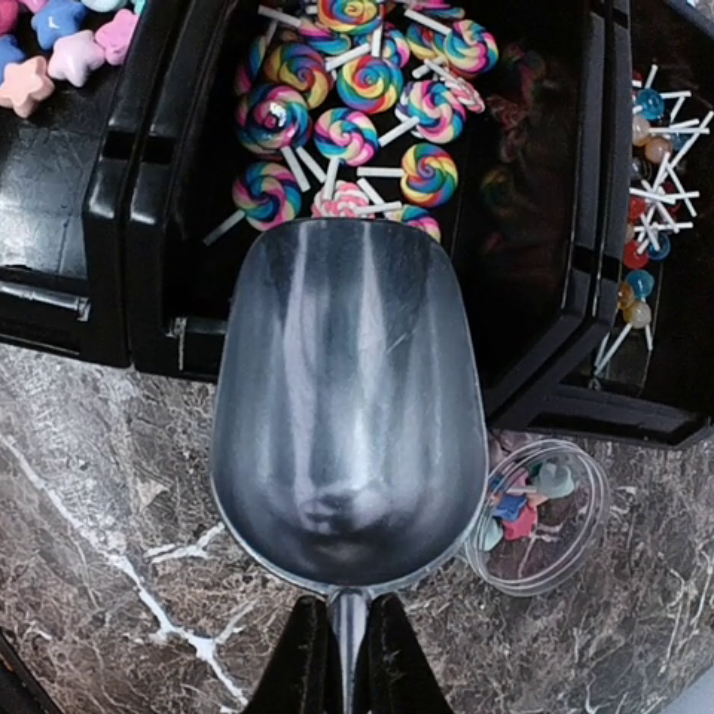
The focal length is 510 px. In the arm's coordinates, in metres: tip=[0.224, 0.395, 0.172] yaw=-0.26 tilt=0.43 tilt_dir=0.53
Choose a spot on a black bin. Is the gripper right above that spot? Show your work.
Black bin: at (3, 241)
Where the gripper would land: (246, 422)
Offset right in the image ~ -0.101 m
Offset up in the image ~ 0.087 m
Image right, in the arm's axes = (cos(yaw), sin(yaw)) = (cos(-0.26), sin(-0.26)) = (0.966, -0.257)
Image up, in the arm's axes = (-sin(yaw), cos(yaw)) = (0.257, 0.966)
Move = offset right * image right + offset up * image up = -0.101 * (0.966, -0.257) + 0.087 * (0.257, 0.966) = (-0.075, 0.110) m
Target = tip + move = (0.224, 0.395) + (-0.075, 0.110) = (0.149, 0.505) m
Length of the move = sqrt((-0.075)**2 + 0.110**2) = 0.133 m
Lined up (within 0.02 m)? 0.133 >= 0.02, so no
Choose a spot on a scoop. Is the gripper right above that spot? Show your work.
Scoop: at (350, 461)
Where the gripper would land: (246, 422)
Offset right in the image ~ 0.006 m
Offset up in the image ~ 0.029 m, after correcting for the viewing angle (in raw pixels, the point is below the landing spot)
Image right, in the arm's axes = (cos(yaw), sin(yaw)) = (cos(-0.26), sin(-0.26)) = (0.966, -0.257)
Image up, in the arm's axes = (-sin(yaw), cos(yaw)) = (0.257, 0.966)
Move = offset right * image right + offset up * image up = 0.006 * (0.966, -0.257) + 0.029 * (0.257, 0.966) = (0.013, 0.026) m
Target = tip + move = (0.224, 0.395) + (0.013, 0.026) = (0.237, 0.421) m
Length of the move = sqrt(0.013**2 + 0.026**2) = 0.029 m
Lined up (within 0.02 m)? 0.029 >= 0.02, so no
